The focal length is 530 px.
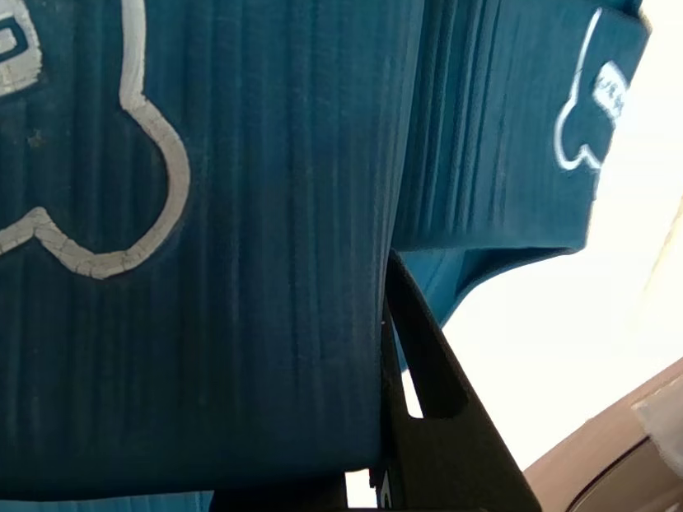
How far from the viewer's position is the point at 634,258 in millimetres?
327

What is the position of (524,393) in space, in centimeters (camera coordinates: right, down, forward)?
(13.0, 9.9, 38.7)

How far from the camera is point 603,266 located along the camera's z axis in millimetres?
319

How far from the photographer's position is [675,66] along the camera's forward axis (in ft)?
0.78

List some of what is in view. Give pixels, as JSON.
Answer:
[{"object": "strap", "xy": [55, 304]}]

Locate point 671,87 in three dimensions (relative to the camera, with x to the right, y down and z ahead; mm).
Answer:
(144, -74, 246)

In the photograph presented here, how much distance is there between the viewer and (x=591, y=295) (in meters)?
0.34

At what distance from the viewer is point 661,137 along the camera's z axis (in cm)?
26.6

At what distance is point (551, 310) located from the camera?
1.069 feet

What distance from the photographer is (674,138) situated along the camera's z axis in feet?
0.88

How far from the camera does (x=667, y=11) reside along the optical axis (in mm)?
219
